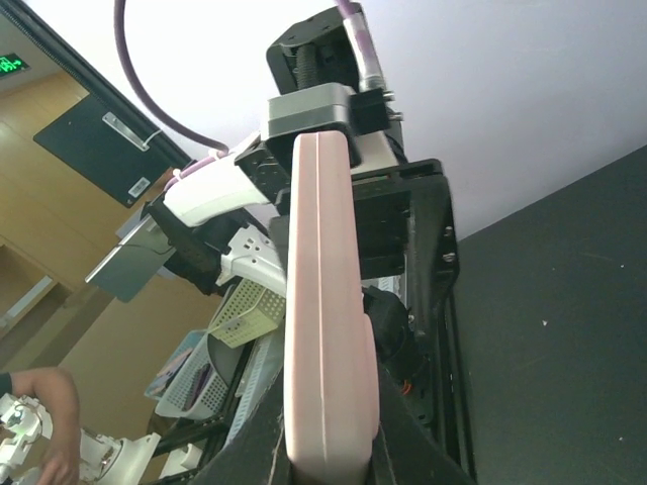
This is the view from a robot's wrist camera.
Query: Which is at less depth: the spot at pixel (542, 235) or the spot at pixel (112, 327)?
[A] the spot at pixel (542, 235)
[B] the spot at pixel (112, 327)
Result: [A] the spot at pixel (542, 235)
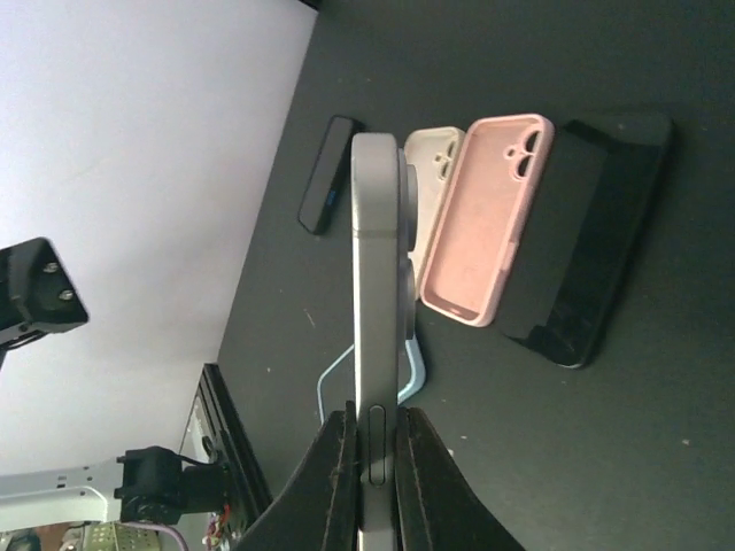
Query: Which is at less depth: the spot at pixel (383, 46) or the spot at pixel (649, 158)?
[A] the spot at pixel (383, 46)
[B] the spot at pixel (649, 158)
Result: [B] the spot at pixel (649, 158)
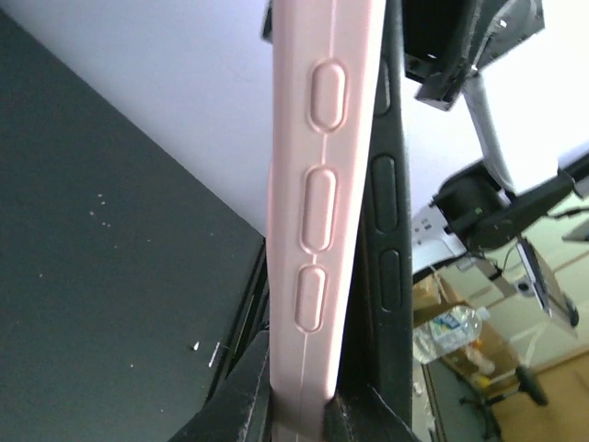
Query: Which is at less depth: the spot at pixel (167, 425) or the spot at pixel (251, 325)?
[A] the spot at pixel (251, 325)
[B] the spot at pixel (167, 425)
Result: [B] the spot at pixel (167, 425)
